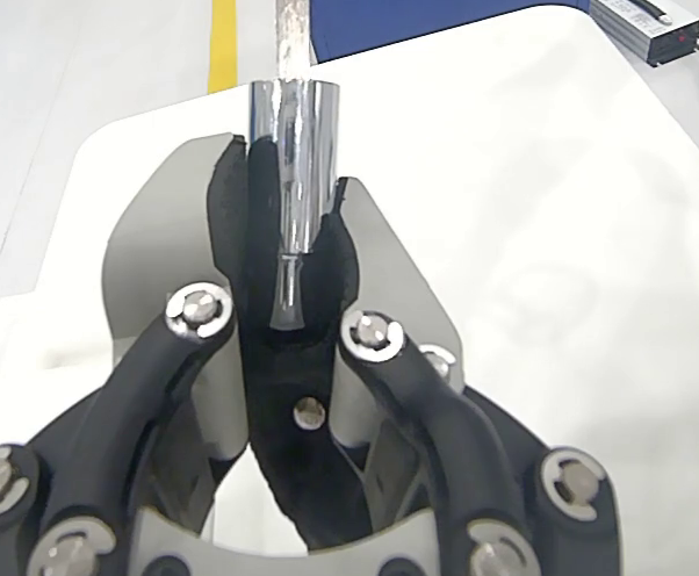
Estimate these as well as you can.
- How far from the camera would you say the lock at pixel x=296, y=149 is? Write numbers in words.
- ten centimetres
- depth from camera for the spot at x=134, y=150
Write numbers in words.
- sixty centimetres
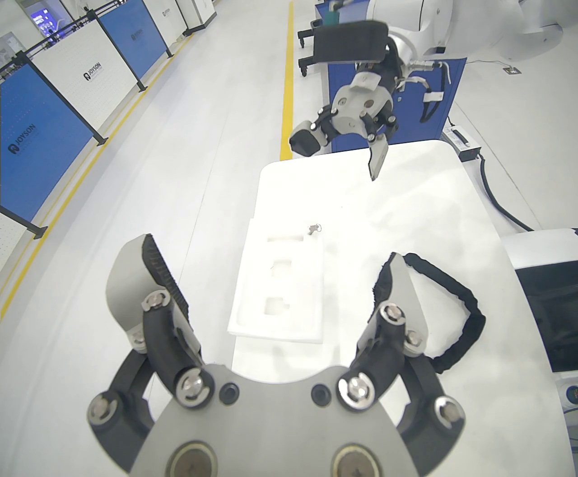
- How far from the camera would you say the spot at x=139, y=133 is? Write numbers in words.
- two hundred fifty-seven centimetres
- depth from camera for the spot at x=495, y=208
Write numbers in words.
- one hundred nine centimetres
